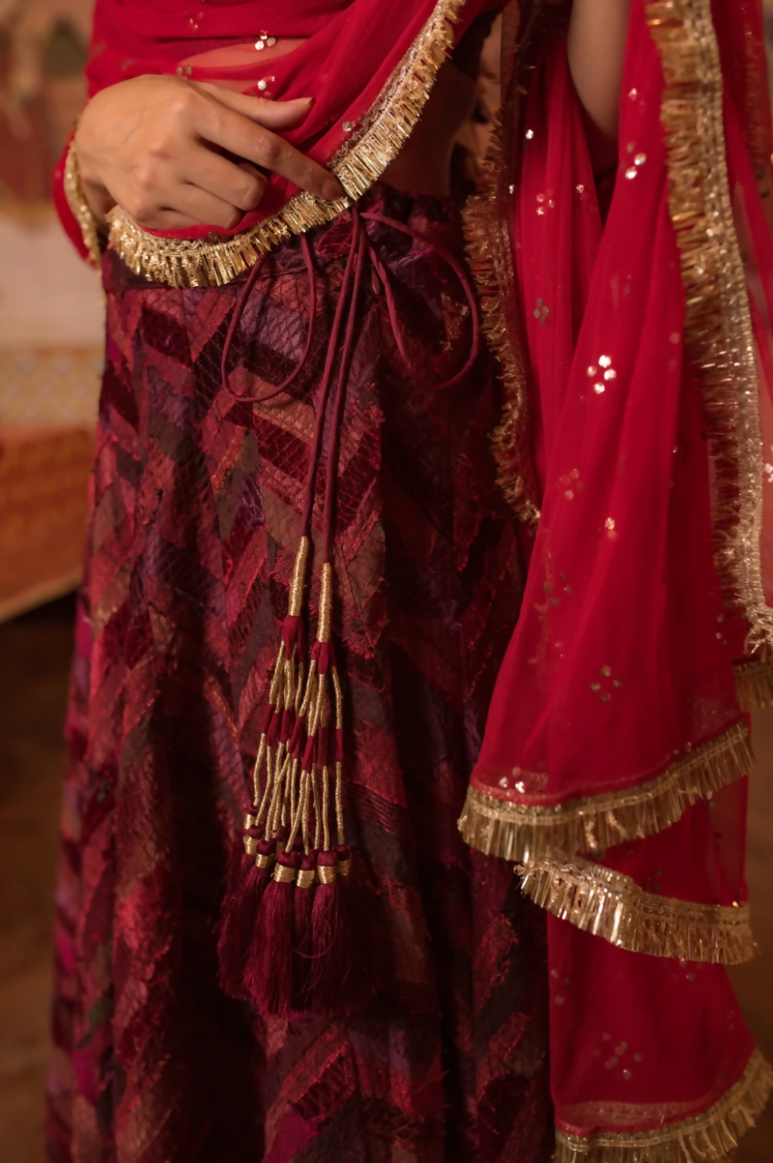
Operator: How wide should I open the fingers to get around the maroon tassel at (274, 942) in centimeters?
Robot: 2.7 centimeters
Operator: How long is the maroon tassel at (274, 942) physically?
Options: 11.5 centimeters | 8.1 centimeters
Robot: 11.5 centimeters
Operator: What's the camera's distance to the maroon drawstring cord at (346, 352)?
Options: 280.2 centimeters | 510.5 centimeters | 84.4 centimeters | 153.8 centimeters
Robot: 84.4 centimeters
